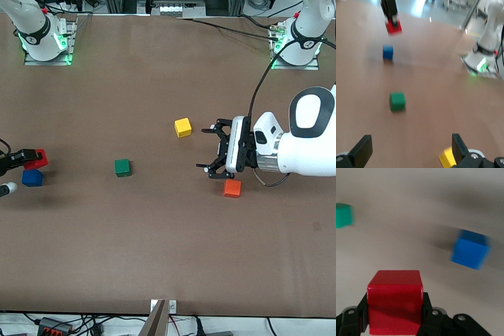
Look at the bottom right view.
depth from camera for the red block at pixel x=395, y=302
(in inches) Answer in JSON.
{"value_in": 5.3}
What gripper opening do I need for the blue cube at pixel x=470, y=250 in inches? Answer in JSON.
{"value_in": 2.1}
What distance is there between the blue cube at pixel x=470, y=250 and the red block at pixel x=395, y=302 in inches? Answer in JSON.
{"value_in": 6.6}
